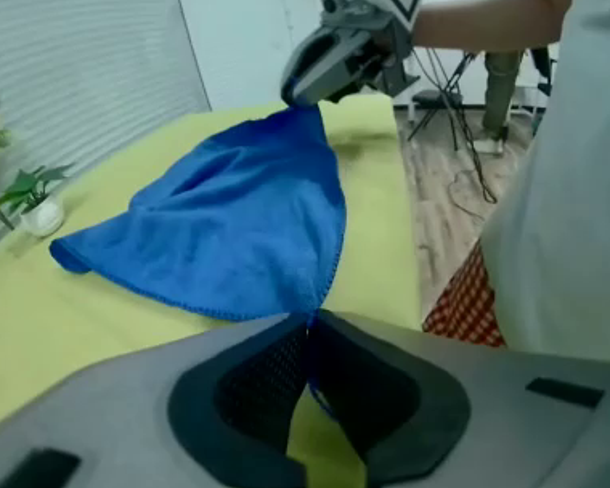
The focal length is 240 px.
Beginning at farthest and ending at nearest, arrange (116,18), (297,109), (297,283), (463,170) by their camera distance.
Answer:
(463,170), (116,18), (297,109), (297,283)

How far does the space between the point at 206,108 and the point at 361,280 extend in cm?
86.5

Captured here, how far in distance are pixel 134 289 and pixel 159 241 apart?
0.042 meters

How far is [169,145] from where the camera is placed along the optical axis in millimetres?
420

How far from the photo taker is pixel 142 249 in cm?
16.9

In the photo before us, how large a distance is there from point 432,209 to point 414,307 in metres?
1.385

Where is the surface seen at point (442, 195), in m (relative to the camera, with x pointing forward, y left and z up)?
(1.391, -0.868, 0.281)

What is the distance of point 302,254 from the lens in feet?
0.515

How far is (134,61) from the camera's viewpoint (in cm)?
44.0

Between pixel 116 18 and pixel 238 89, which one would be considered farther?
pixel 238 89

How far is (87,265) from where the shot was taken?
0.180 metres

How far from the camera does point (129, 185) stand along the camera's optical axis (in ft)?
1.006

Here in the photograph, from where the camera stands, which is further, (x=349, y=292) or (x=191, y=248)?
(x=191, y=248)

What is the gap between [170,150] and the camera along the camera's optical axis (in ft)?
1.293

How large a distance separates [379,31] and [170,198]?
25.0 centimetres

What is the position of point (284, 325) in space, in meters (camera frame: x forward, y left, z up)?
(0.103, 0.008, -0.034)

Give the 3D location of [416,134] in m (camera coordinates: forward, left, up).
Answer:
(2.084, -1.110, 1.041)

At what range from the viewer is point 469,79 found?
84.60 inches

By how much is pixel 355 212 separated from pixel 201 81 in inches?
32.51

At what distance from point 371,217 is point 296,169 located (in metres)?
0.084

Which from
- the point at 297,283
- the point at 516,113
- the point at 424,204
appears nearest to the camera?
the point at 297,283

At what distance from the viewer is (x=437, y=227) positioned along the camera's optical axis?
1.213 meters

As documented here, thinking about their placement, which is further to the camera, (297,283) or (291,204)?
(291,204)
